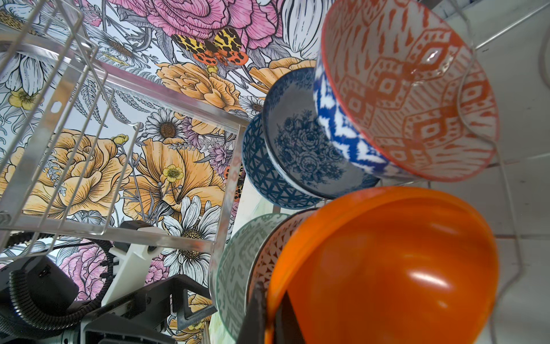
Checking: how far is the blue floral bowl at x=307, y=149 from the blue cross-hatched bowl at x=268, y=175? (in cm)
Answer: Measured point to point, the blue floral bowl at x=307, y=149 and the blue cross-hatched bowl at x=268, y=175 are 5.1 cm apart.
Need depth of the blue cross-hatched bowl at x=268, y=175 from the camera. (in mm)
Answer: Seen from the camera, the blue cross-hatched bowl at x=268, y=175 lies at a depth of 196 mm.
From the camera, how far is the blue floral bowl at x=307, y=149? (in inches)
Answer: The z-distance from the camera to the blue floral bowl at x=307, y=149 is 8.2 in.
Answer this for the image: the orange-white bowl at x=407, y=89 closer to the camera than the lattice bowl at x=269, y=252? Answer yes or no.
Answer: No.
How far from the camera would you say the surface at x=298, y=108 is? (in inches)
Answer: The camera is separated from the surface at x=298, y=108 by 8.0 in.
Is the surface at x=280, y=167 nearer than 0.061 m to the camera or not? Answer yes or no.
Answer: No.
